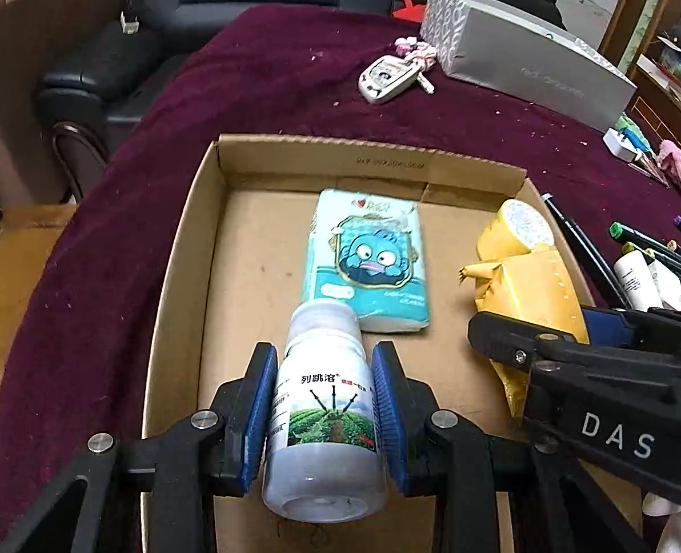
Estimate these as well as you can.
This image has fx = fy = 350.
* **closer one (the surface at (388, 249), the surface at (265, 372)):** The surface at (265, 372).
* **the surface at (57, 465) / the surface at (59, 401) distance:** 30 mm.
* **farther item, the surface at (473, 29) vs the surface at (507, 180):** The surface at (473, 29).
